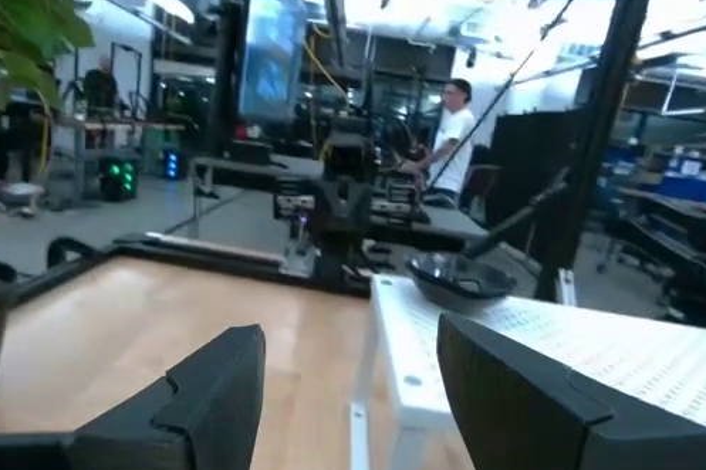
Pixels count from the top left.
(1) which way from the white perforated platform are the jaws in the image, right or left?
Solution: left
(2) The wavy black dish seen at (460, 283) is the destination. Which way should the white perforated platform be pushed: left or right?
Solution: left
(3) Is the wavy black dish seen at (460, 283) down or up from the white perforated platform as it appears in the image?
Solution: up
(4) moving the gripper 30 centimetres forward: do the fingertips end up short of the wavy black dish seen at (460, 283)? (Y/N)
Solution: N
